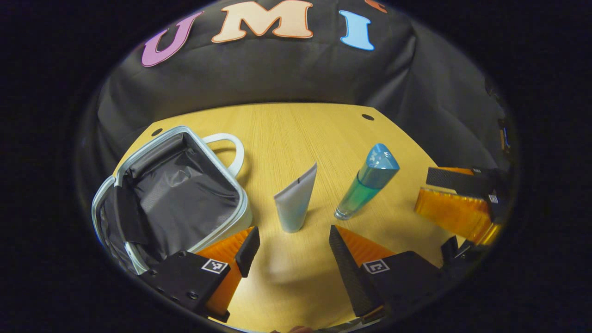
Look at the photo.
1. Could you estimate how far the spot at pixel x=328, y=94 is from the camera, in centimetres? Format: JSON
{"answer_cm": 53.7}
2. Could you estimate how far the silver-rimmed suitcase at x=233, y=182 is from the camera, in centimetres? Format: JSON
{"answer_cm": 17.7}
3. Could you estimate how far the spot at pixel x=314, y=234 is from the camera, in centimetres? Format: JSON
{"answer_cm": 20.2}
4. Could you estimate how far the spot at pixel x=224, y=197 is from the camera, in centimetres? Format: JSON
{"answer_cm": 22.1}
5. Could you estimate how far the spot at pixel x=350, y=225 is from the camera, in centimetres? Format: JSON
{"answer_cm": 21.5}
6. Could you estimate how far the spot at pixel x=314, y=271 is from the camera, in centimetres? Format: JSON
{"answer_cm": 15.9}
